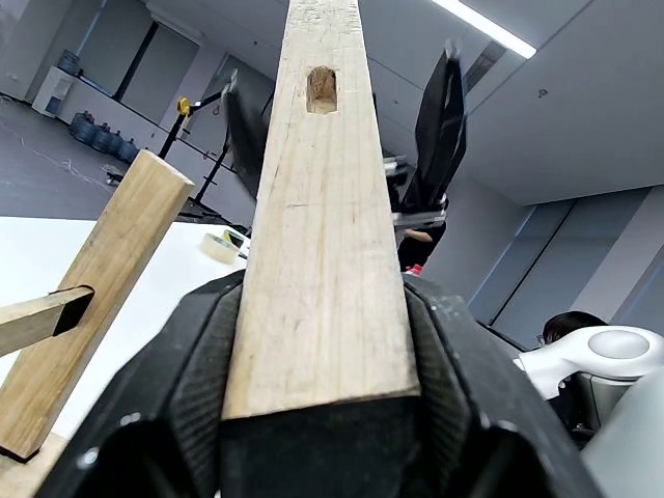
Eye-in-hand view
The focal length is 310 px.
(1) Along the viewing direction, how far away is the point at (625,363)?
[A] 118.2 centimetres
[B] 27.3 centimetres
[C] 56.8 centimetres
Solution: B
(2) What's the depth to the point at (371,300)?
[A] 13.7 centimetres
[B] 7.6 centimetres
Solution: B
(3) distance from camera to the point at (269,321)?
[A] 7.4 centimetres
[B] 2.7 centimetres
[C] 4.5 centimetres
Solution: A
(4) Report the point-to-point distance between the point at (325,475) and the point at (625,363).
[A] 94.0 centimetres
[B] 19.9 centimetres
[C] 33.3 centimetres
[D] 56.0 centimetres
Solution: C
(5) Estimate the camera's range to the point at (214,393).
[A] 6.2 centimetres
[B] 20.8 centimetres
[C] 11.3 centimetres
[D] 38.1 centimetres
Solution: A
